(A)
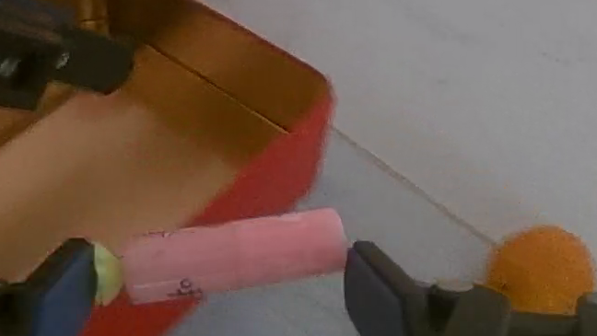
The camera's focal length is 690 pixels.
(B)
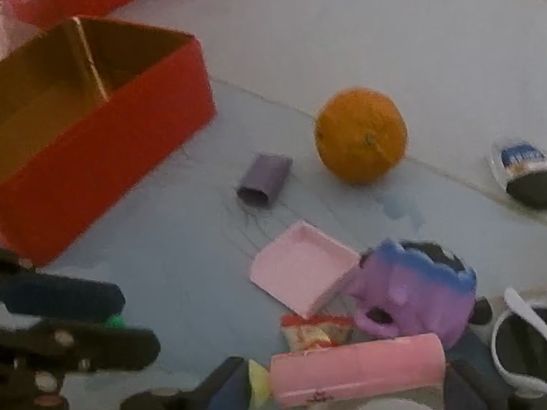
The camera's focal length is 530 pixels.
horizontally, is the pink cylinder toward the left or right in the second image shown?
Right

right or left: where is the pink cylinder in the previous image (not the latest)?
Left

